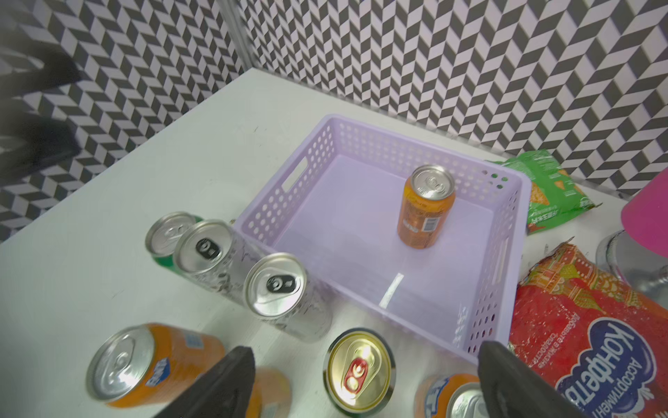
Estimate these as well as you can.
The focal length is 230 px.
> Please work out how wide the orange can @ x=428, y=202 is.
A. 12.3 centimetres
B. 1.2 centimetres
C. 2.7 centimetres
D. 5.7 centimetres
D
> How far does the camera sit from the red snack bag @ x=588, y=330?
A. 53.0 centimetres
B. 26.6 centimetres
B
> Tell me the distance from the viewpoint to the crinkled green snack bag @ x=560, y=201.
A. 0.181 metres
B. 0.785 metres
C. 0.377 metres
C
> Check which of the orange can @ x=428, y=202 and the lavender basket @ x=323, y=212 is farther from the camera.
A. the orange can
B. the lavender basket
B
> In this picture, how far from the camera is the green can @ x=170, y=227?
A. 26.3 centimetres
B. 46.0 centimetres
A
